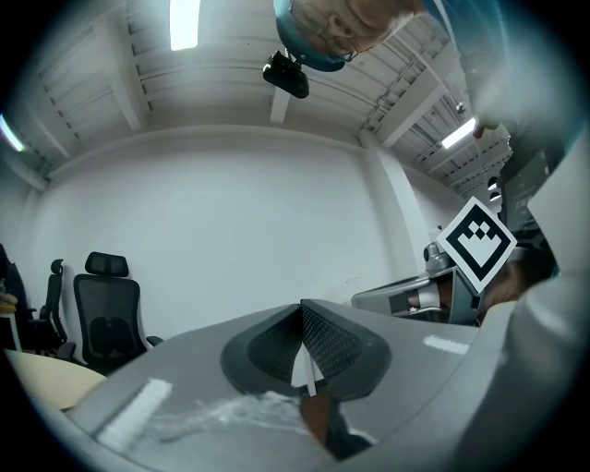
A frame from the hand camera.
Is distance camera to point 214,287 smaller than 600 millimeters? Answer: no
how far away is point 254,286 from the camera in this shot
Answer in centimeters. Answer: roughly 95.9 centimeters
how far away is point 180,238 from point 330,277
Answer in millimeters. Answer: roughly 1232 millimeters
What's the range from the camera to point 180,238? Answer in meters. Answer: roughly 0.881 meters
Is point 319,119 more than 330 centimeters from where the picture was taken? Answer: no
